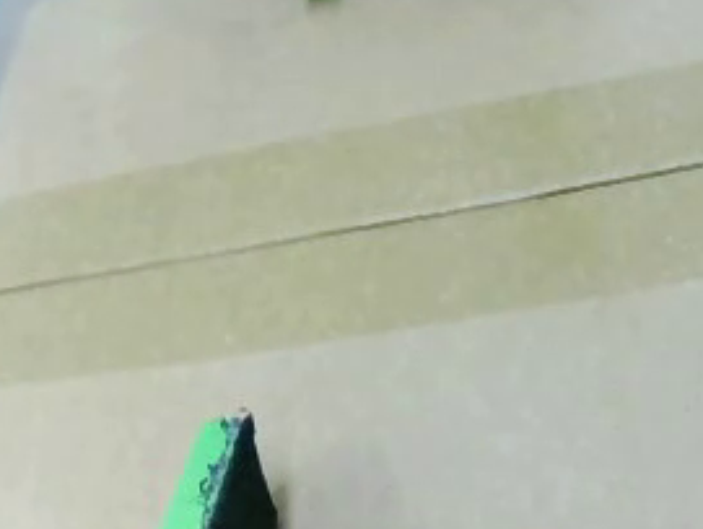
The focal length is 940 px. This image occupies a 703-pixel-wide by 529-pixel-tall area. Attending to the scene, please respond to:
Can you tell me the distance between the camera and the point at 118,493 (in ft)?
0.562

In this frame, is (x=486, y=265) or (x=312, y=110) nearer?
(x=486, y=265)

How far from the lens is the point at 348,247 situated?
19.2 centimetres

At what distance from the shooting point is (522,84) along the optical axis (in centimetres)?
20.4

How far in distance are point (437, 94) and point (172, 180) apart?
64 millimetres

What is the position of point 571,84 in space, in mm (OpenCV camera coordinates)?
(48, -39, 200)

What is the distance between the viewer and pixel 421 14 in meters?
0.228

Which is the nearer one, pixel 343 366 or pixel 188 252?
pixel 343 366

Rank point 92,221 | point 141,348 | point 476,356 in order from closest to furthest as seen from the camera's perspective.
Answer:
point 476,356
point 141,348
point 92,221

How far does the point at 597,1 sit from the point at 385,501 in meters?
0.129

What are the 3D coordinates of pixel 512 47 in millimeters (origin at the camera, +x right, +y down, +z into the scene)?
(37, -50, 212)

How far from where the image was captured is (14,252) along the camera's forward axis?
22.1 cm

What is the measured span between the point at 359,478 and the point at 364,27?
0.392 feet

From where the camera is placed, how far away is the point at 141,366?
0.621 ft

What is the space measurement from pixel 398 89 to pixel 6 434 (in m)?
0.116

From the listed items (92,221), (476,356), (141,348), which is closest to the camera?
(476,356)

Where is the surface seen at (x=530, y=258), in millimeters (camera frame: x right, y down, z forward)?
(34, -1, 177)

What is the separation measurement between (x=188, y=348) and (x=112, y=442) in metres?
0.024

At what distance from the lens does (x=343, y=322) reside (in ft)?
0.596

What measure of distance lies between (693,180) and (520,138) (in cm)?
3.9

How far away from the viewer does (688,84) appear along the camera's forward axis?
0.191 metres

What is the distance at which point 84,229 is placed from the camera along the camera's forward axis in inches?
8.60

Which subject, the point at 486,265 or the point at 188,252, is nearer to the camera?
the point at 486,265
